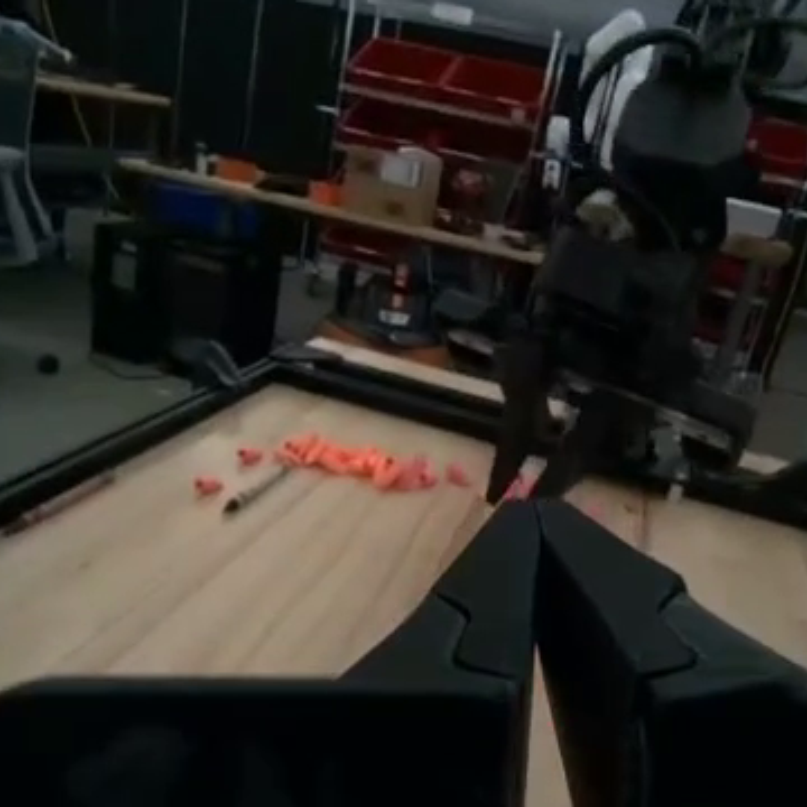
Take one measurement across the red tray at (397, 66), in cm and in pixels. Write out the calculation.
Physical size ≈ 46.2 cm
Opposite edges: (356, 58), (443, 76)
Size in pixels = √((443 − 356)² + (76 − 58)²) = 89 px
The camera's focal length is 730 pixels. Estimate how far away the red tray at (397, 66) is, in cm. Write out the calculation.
Depth = focal length × physical size / size in pixels = 730 × 46.2 / 89 = 378.9 cm
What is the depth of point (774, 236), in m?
2.721
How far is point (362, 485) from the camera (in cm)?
58.8
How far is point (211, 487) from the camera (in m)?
0.529
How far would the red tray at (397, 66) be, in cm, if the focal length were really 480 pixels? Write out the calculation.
Depth = focal length × physical size / size in pixels = 480 × 46.2 / 89 = 249.2 cm
